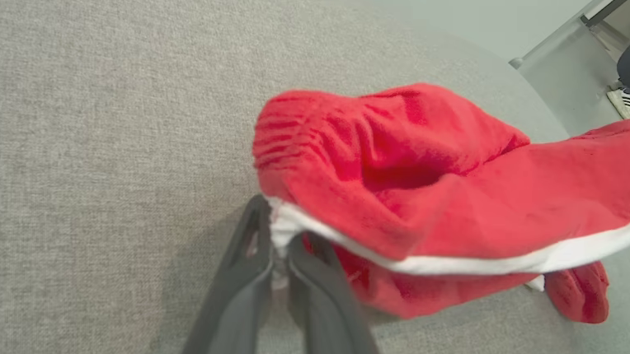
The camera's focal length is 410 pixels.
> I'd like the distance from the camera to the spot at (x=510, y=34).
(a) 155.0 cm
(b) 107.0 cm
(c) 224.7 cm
b
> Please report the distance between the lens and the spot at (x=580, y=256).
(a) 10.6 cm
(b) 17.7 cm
b
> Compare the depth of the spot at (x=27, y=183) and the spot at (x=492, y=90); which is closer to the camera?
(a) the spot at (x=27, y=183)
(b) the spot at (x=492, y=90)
a
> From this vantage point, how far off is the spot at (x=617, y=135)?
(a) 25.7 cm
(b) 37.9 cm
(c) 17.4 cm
a
